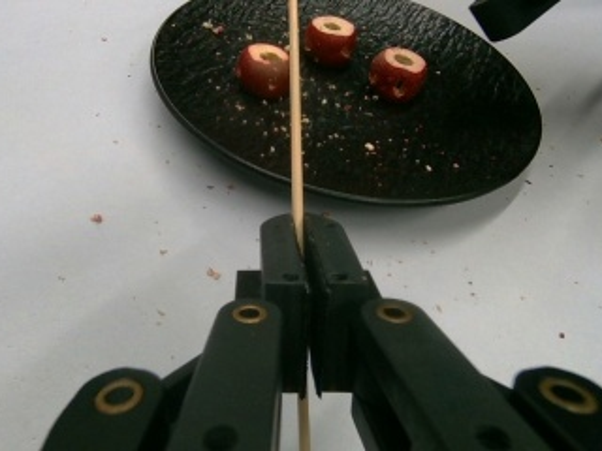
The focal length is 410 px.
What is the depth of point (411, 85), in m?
0.217
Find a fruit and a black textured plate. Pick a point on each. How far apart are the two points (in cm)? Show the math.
Fruit: at (397, 70), depth: about 21.3 cm
Black textured plate: at (433, 151), depth: about 19.9 cm
Difference across the image: about 4.7 cm
Depth difference = 21.3 - 19.9 = 1.4 cm
Distance = sqrt(difference across the image^2 + depth difference^2) = sqrt(4.7^2 + 1.4^2) = 4.9 cm
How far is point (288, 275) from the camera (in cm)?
7.9
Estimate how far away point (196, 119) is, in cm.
18.0
